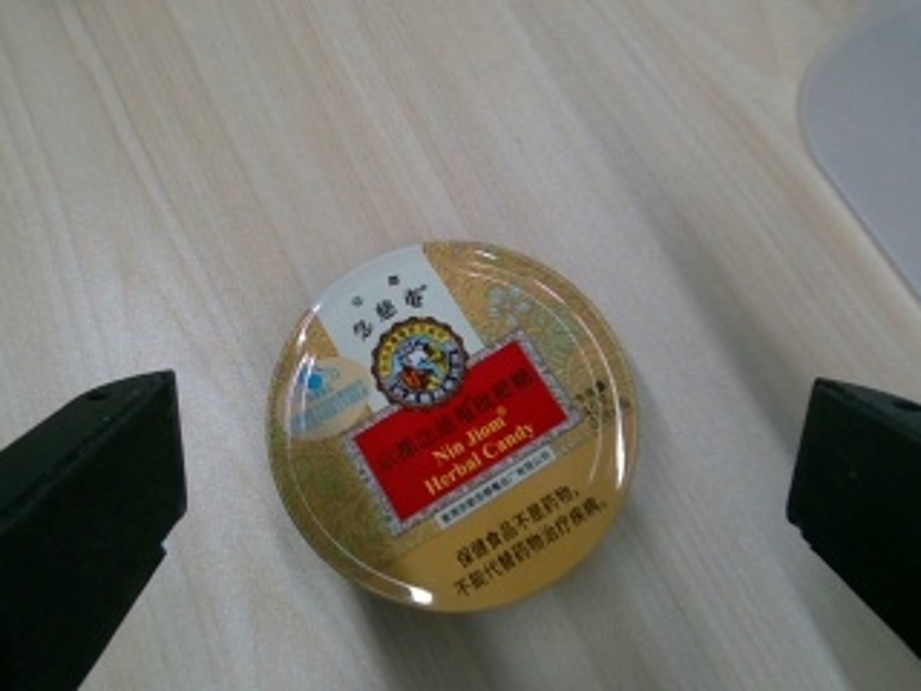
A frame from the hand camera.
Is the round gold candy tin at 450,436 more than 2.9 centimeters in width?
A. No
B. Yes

B

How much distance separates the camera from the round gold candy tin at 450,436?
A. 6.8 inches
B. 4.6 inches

B

